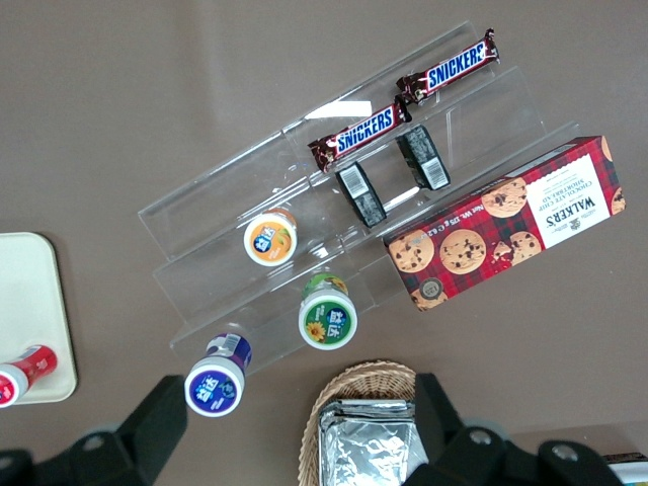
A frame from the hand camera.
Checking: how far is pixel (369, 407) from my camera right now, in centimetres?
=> 56.8 centimetres.
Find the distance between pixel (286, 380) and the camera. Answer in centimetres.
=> 61.1 centimetres.
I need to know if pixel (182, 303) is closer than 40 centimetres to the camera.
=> No.
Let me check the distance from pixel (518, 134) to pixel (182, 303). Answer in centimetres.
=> 52.8 centimetres.
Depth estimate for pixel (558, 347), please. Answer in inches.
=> 24.3 inches.
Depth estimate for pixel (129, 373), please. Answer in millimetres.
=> 608 millimetres.
